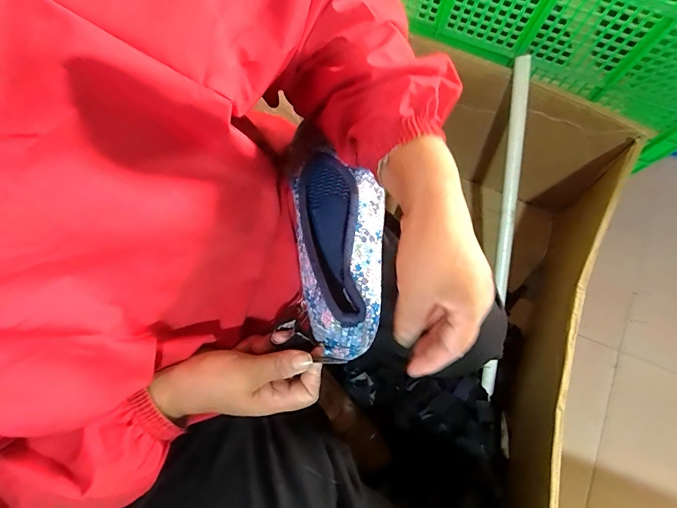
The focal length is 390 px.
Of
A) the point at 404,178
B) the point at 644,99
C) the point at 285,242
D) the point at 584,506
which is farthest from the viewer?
the point at 584,506

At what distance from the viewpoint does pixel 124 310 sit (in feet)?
0.929

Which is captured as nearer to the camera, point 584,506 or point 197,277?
point 197,277

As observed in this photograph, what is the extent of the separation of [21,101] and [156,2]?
0.265 ft

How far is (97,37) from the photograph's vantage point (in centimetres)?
18.2

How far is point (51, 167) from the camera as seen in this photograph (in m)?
0.198

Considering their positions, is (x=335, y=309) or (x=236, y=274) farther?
(x=236, y=274)

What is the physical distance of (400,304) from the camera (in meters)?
0.290

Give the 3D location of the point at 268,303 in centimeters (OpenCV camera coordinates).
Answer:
(-7.2, 5.2, 40.1)

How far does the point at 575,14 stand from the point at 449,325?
21.93 inches

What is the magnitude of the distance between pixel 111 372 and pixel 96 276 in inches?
2.93

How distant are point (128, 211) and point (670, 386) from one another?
1.023 meters

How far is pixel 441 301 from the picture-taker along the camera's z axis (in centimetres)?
28.0

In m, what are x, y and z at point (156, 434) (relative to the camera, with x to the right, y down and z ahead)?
(-0.146, 0.145, 0.312)

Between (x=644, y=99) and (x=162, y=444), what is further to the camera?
(x=644, y=99)

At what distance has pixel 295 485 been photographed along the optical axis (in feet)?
1.251

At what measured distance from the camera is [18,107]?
17.6 centimetres

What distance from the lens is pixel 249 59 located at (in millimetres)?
264

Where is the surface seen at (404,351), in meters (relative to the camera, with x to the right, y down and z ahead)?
(0.130, 0.191, 0.760)

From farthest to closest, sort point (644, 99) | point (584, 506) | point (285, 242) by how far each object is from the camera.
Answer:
point (584, 506) > point (644, 99) > point (285, 242)

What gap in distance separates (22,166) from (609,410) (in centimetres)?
101.9

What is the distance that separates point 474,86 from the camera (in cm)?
72.5

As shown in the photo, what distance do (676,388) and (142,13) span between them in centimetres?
106.2
